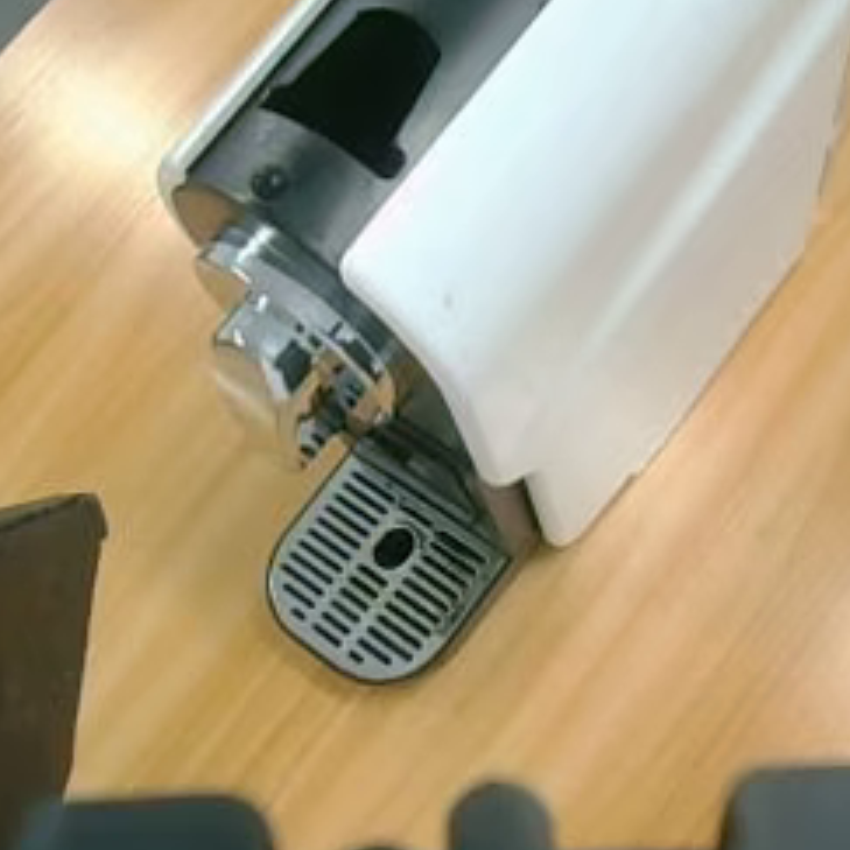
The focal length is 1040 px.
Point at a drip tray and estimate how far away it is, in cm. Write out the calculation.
Position in the image: (379, 575)
Opposite edges: (299, 520), (457, 635)
Size in the image = √((457 - 299)² + (635 - 520)²) = 195 px
Physical size ≈ 8.1 cm
Distance from the camera = focal length · physical size / size in the image = 1040 · 8.1 / 195 = 43.2 cm
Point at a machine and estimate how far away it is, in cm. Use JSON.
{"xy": [494, 197], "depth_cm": 23.9}
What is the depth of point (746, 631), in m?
0.408
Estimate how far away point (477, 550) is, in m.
0.408
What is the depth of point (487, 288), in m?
0.246
